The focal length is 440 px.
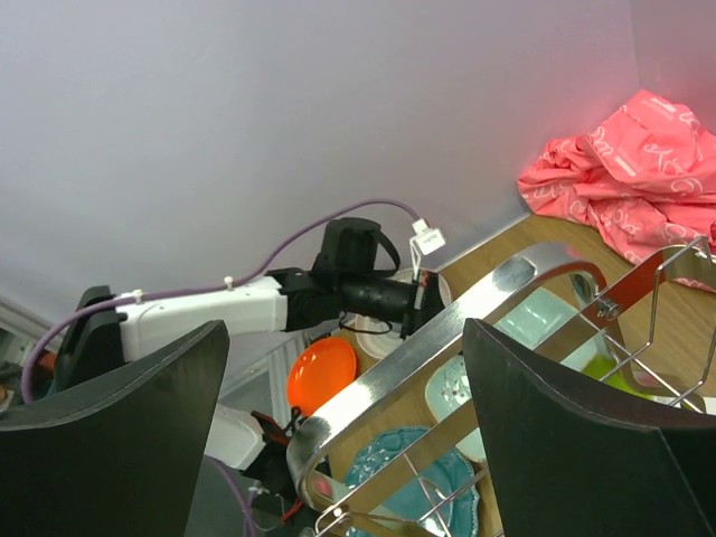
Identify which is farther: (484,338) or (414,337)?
(414,337)

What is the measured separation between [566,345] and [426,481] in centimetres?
40.9

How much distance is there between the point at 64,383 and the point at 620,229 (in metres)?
0.706

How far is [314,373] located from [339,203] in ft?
1.029

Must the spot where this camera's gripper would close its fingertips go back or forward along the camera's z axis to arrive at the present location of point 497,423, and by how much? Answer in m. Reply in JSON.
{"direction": "back", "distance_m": 0.038}

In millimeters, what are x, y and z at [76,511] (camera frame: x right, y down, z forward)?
(-47, 40, 71)

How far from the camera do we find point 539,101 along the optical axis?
69.4cm

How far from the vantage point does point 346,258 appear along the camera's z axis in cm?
54.9

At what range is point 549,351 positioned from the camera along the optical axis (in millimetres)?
241

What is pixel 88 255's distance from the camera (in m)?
0.687

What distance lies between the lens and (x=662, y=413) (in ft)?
0.221

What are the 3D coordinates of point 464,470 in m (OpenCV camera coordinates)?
(0.132, 0.254, 0.556)

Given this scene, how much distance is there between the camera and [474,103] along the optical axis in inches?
26.51

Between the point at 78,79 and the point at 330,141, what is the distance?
0.329 metres

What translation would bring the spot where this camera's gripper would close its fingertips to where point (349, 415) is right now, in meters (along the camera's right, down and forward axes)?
(0.001, 0.051, 0.064)

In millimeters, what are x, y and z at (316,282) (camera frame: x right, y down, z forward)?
(-56, 14, 548)

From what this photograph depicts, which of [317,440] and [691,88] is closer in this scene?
[317,440]

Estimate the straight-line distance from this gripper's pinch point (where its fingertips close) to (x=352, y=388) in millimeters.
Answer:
83

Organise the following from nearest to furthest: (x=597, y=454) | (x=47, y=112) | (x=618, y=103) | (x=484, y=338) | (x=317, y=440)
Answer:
(x=597, y=454) → (x=484, y=338) → (x=317, y=440) → (x=47, y=112) → (x=618, y=103)

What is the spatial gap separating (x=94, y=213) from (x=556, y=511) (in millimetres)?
724

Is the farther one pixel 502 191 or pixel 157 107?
pixel 502 191

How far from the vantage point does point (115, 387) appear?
0.089 metres

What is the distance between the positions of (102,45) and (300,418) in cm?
61.0

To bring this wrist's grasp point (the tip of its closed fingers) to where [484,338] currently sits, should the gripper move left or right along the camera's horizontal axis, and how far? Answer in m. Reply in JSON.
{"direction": "right", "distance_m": 0.041}

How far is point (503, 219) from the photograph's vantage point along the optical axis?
2.699 feet

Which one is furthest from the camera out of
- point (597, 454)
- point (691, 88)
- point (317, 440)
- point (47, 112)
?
point (691, 88)

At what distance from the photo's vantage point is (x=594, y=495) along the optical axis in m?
0.065
